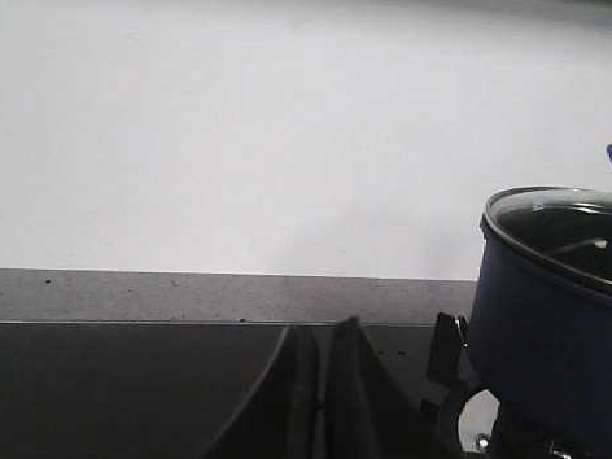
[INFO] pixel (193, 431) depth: 39cm
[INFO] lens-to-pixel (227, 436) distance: 8cm
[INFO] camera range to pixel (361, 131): 56cm
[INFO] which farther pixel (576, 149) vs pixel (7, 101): pixel (576, 149)
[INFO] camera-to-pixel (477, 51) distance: 55cm
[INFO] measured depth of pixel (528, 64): 56cm
